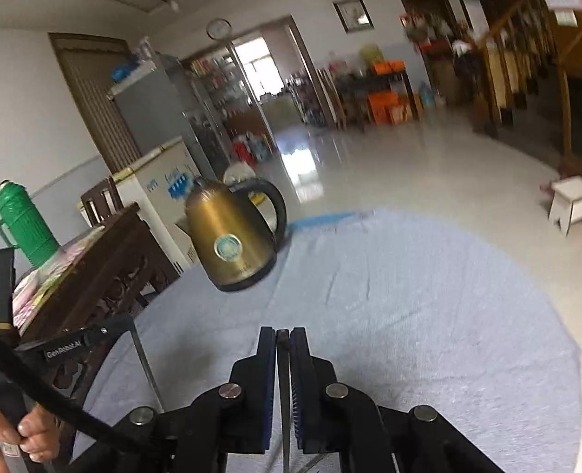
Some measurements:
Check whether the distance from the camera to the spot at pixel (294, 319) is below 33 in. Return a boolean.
True
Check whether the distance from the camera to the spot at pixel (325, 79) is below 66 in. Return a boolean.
False
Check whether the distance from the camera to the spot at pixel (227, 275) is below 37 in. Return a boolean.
True
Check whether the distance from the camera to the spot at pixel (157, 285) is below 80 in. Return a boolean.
True
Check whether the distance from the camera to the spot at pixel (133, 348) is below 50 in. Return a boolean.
True
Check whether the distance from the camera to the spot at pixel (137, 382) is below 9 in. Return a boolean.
False
